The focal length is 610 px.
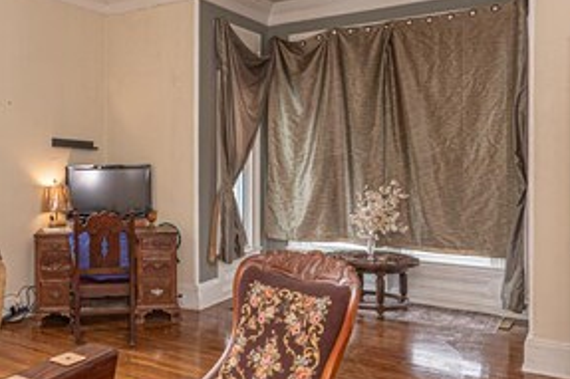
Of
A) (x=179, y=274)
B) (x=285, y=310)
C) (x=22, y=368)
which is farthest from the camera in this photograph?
(x=179, y=274)

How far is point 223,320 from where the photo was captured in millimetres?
5331

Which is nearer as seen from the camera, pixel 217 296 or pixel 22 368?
pixel 22 368

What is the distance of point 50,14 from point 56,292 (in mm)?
2524

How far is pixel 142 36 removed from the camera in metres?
5.77

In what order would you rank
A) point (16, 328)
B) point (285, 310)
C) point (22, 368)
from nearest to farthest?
1. point (285, 310)
2. point (22, 368)
3. point (16, 328)

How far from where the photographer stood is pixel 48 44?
17.2ft

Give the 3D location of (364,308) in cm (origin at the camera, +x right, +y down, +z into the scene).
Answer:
(68, 109, 590)

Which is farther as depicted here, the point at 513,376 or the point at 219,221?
the point at 219,221

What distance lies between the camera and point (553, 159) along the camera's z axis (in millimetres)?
4378

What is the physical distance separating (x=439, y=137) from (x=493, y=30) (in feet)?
3.23

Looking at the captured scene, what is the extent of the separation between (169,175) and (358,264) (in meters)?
1.86

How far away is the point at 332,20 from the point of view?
6.41 metres

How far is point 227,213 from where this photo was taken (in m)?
5.90

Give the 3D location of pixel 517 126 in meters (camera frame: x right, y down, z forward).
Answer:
(1.77, -0.51, 5.32)

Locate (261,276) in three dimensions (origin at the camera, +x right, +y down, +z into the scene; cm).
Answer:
(-10, 31, 222)

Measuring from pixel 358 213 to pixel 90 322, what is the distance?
103 inches

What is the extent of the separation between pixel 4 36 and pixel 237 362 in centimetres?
393

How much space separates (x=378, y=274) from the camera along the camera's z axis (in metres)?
5.54

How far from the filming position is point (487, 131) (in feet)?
18.6

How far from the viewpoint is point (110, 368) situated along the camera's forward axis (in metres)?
2.36

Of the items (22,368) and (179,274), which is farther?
(179,274)

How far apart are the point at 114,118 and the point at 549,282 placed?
3.92 meters
